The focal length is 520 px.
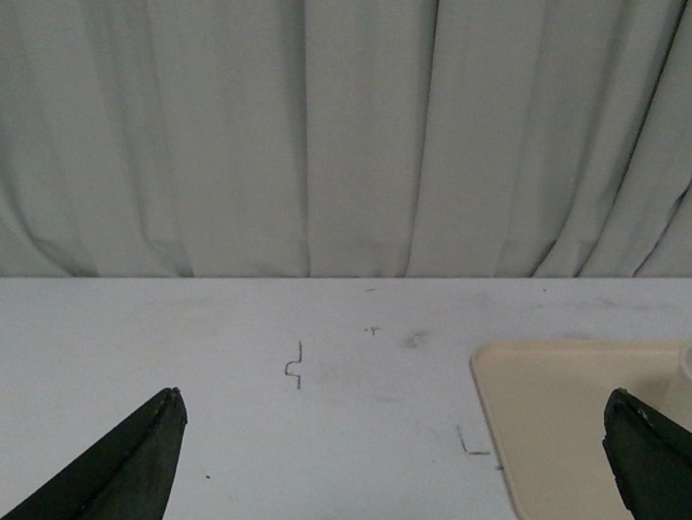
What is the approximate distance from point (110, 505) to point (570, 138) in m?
0.556

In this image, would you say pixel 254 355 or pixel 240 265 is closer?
pixel 254 355

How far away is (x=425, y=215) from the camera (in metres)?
0.572

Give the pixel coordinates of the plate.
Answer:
(557, 406)

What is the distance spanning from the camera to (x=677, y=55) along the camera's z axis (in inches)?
18.57

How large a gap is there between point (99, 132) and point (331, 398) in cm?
34.3

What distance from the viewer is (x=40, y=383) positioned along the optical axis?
47.0 centimetres

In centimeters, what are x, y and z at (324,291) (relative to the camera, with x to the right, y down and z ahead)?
(-2.6, 3.7, 61.6)

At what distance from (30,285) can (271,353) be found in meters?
0.339

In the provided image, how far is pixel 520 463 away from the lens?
393 millimetres

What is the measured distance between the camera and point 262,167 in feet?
1.764

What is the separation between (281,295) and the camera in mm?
607

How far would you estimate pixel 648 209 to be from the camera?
56.7 centimetres

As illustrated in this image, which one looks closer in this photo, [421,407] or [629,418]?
[629,418]

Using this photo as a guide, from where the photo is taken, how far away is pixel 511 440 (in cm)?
41.4

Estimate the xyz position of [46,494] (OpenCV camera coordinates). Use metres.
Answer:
(-0.041, 0.032, 0.068)

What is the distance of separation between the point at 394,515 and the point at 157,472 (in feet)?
1.016

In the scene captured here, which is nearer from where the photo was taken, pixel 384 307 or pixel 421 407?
pixel 421 407
